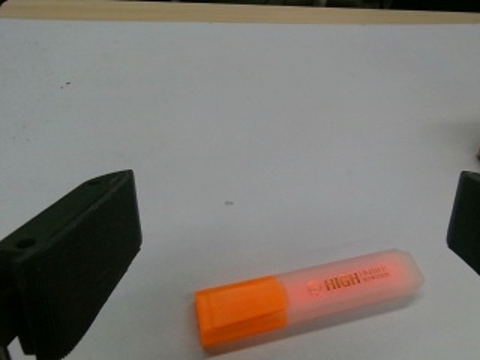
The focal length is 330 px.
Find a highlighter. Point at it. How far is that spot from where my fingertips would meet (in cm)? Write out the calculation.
Where the fingertips would meet: pixel (302, 185), depth ~ 11.2 cm
Highlighter: pixel (248, 308), depth ~ 15.0 cm
Forward = object depth - fingertip depth = 15.0 - 11.2 = 3.8 cm
Right of the fingertips ~ -2.1 cm
Down from the fingertips ~ 5.7 cm
Straight-line distance = sqrt(forward**2 + right**2 + down**2) = sqrt(3.8**2 + (-2.1)**2 + 5.7**2) = 7.2 cm
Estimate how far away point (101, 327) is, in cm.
14.3
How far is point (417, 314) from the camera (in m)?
0.17
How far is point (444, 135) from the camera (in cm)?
29.0
